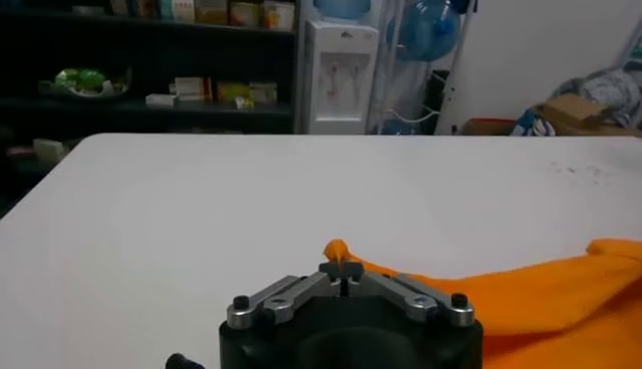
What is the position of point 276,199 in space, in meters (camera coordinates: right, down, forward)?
(-0.066, 0.016, 0.453)

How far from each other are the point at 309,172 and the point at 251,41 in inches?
58.20

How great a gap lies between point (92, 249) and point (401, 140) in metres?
0.528

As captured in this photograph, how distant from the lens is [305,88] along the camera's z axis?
1.674m

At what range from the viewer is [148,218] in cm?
39.6

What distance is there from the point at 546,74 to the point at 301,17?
64.57 inches

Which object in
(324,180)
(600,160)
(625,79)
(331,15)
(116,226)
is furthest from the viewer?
(625,79)

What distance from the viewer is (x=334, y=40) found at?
4.755 ft

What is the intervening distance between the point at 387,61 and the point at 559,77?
127.1 centimetres

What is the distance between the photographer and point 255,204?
438 millimetres

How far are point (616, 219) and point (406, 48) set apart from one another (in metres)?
1.309

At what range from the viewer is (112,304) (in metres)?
0.293

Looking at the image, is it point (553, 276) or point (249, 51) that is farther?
point (249, 51)

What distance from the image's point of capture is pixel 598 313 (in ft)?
1.041

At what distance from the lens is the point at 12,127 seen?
5.663 feet

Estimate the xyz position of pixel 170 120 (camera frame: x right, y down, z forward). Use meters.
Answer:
(-0.856, -0.370, 1.822)

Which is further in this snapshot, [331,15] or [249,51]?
[249,51]

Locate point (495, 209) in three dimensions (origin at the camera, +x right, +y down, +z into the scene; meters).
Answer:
(0.248, 0.031, 0.476)

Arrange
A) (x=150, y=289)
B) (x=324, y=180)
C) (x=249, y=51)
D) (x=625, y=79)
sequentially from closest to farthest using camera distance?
1. (x=150, y=289)
2. (x=324, y=180)
3. (x=249, y=51)
4. (x=625, y=79)

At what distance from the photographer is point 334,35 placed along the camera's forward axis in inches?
56.65

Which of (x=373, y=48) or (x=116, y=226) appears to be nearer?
(x=116, y=226)

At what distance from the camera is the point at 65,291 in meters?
0.301

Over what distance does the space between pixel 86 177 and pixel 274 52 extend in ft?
4.975
